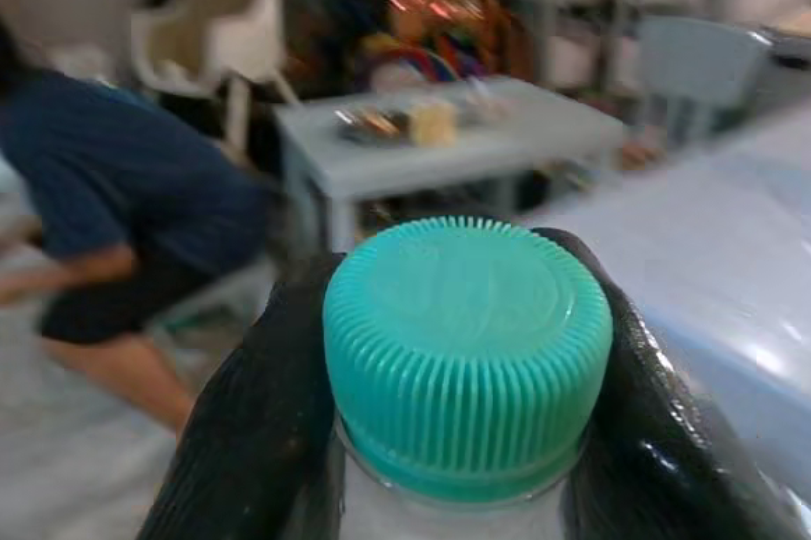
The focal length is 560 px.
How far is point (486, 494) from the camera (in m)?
0.06
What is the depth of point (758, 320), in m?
0.22
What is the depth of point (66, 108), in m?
0.84
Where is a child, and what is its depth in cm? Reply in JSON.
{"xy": [145, 215], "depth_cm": 89.6}
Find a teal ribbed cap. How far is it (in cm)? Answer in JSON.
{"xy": [469, 331], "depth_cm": 6.0}
